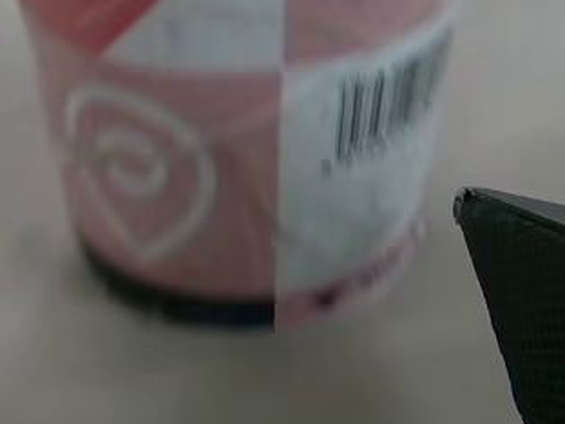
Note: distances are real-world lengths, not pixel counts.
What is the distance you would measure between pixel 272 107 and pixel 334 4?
0.02 m

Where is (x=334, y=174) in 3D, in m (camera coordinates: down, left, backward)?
(-0.006, -0.008, -0.115)

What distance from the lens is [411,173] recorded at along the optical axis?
0.13 meters

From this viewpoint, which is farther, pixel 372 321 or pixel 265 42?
pixel 372 321

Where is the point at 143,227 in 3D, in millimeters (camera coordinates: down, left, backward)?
(3, 24, -121)

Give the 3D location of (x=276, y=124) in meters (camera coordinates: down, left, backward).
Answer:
(-0.013, 0.001, -0.104)

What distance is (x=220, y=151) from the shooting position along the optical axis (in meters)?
0.11

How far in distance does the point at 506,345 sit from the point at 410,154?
0.04 meters

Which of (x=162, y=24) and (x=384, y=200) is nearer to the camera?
(x=162, y=24)

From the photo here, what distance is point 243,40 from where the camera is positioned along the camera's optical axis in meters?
0.10

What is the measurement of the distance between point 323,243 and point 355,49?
36mm

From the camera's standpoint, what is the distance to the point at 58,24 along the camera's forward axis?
0.10 m

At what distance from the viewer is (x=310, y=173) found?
112mm

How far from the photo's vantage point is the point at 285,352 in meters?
0.14

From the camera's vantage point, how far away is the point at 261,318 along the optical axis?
0.437 ft

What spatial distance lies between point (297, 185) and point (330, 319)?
0.120 ft

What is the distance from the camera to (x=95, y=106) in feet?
0.35

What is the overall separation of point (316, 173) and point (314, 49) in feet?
0.07

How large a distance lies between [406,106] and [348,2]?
1.08 inches

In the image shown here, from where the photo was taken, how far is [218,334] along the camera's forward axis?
0.452 feet

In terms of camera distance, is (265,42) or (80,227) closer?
(265,42)
